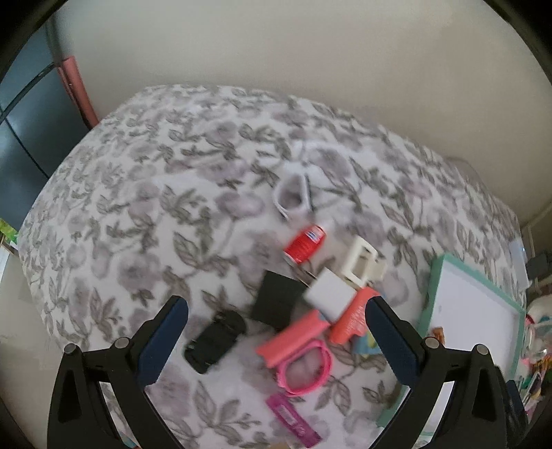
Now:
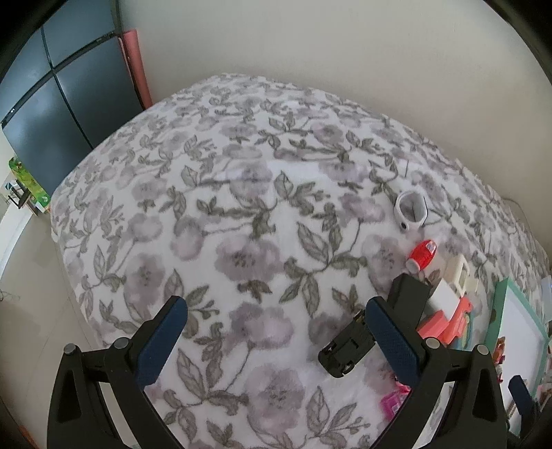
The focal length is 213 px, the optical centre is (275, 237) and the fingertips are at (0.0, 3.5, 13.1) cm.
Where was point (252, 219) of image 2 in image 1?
[141, 236]
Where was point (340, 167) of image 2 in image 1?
[217, 167]
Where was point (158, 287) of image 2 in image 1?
[86, 303]
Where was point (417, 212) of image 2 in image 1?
[301, 197]
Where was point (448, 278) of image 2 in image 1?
[339, 267]
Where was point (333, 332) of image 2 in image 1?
[205, 331]
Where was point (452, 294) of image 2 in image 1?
[344, 286]
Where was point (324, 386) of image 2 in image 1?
[203, 380]
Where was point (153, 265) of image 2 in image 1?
[82, 286]
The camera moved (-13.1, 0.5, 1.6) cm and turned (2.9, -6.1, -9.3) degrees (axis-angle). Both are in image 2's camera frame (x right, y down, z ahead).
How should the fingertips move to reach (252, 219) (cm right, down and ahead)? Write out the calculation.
Same point in image 1: (141, 236)
Lens distortion: too large to triangulate
Depth by eye ~ 26.2 cm
Right of the camera = (x - centre x) * depth / focal length = (252 - 275) * 26.2 / 213 = -2.8 cm
Down from the camera = (y - centre y) * depth / focal length = (219 - 237) * 26.2 / 213 = -2.2 cm
Offset = (right, down, depth) - fingertips = (-2.8, -2.2, 26.2) - (0.0, 3.5, 13.1) = (-2.8, -5.7, 13.1) cm
Between the fingers? no
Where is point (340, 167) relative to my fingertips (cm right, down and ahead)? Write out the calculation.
Same point in image 1: (217, 167)
Lens distortion: too large to triangulate
Depth by eye ~ 28.8 cm
Right of the camera ~ 9.6 cm
Down from the camera ~ -10.2 cm
Offset = (right, down, depth) - fingertips = (9.6, -10.2, 28.8) - (0.0, 3.5, 13.1) = (9.6, -13.7, 15.7) cm
Between the fingers? no
